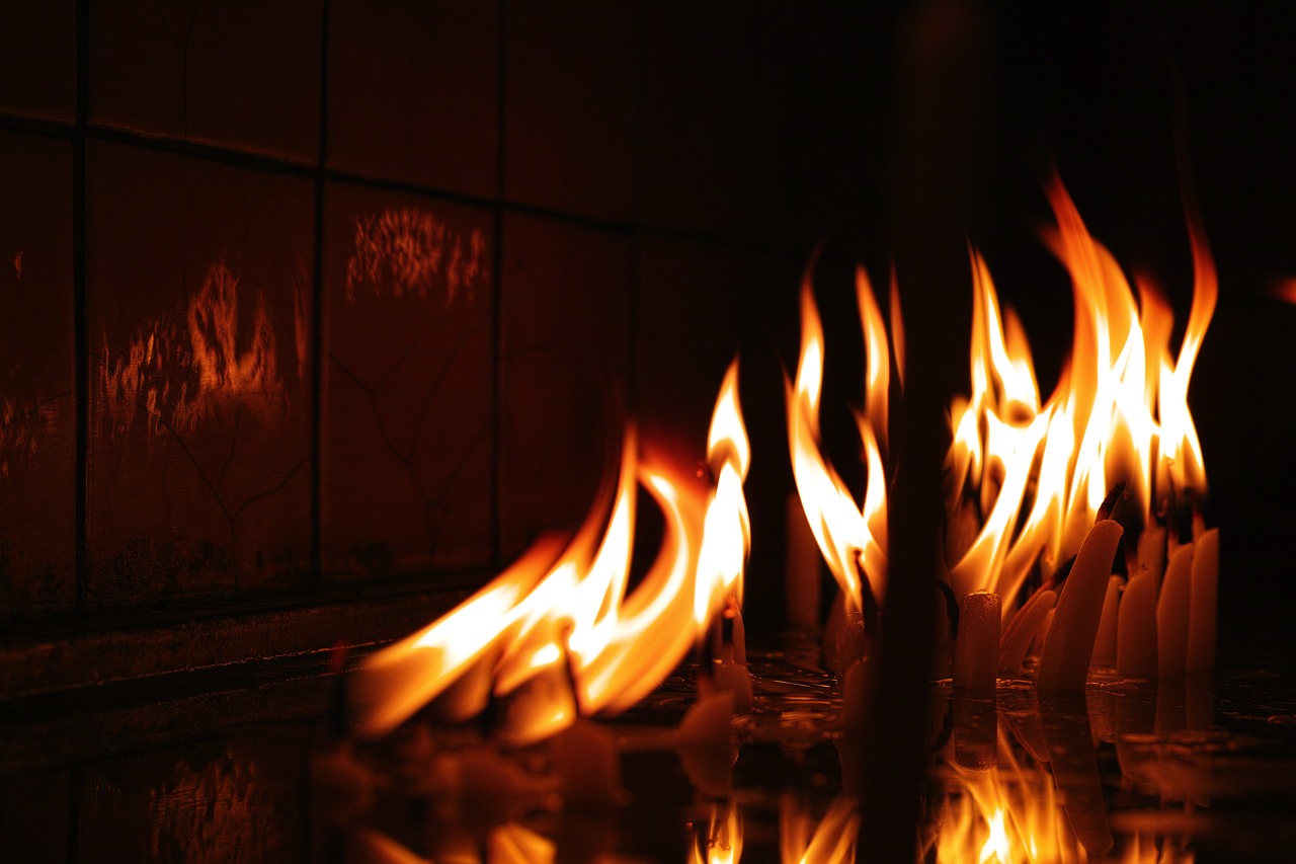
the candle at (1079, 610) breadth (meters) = 0.018
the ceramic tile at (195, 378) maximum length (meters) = 0.196
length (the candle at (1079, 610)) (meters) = 0.071
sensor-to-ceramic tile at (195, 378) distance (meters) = 0.930
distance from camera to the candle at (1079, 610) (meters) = 0.822
